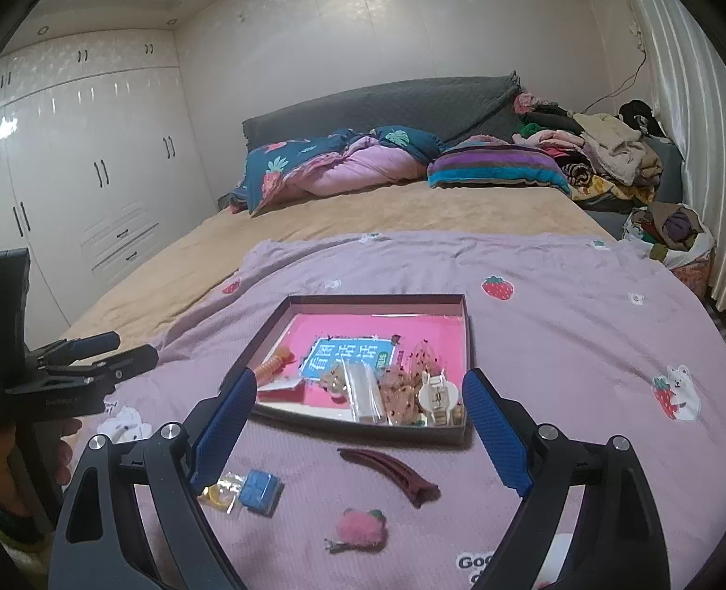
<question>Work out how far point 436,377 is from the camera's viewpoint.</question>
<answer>Around 0.291 m</answer>
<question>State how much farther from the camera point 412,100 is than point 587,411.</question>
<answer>Around 1.432 m</answer>
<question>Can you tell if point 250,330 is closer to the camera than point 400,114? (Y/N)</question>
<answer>Y</answer>
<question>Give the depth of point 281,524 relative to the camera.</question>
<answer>Around 0.209 m</answer>
